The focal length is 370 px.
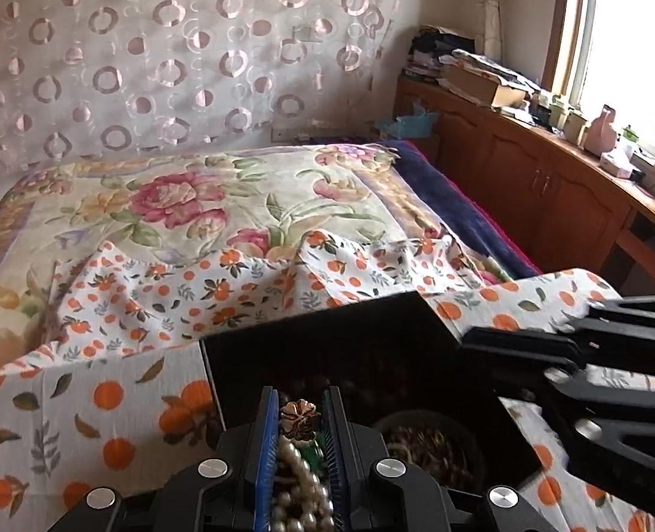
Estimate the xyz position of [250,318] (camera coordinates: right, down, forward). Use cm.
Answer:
(-13.2, 9.0, 62.2)

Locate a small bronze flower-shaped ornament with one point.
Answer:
(297, 417)

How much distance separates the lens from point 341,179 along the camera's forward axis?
1.108m

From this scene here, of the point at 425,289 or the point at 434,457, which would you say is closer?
the point at 434,457

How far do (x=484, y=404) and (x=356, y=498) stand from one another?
122mm

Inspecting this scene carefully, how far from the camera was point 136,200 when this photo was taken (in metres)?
0.917

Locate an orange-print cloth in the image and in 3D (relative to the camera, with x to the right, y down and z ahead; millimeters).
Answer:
[76,425], at (-153, 94, 169)

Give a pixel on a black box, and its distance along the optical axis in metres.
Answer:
[331,342], 0.199 metres

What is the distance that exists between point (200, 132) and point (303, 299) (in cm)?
163.6

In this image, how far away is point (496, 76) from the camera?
1380 mm

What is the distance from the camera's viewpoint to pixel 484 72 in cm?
142.1

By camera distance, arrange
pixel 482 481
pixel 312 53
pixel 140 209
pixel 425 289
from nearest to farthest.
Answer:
pixel 482 481 → pixel 425 289 → pixel 140 209 → pixel 312 53

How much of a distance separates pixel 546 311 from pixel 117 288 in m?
0.666

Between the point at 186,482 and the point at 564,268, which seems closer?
the point at 186,482

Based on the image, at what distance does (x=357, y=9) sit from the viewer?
1.640 meters

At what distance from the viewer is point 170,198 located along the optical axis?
92.7 centimetres

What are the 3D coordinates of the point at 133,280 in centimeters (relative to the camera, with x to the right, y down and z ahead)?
(-37.4, 2.0, 64.2)

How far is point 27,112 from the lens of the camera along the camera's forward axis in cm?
127.1

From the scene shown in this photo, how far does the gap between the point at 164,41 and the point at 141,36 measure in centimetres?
12.4

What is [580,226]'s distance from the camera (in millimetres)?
1152
